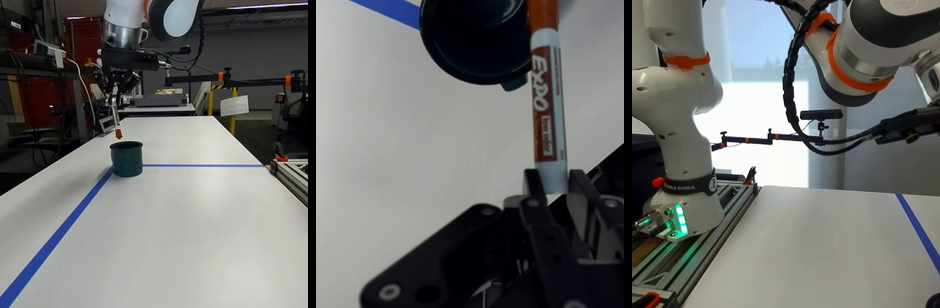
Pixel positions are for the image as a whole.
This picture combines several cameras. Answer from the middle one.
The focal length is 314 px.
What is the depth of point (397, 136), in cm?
44.7
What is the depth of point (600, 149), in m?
0.514
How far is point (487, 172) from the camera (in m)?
0.534
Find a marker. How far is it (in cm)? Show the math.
Position in the image: (547, 95)
Opposite edges: (532, 97), (563, 96)
Apparent span = sqrt((563 - 532)**2 + (97 - 96)**2) = 31 px
Physical span ~ 1.7 cm
Distance from the camera = focal length * physical span / apparent span = 314 * 1.7 / 31 = 17.2 cm
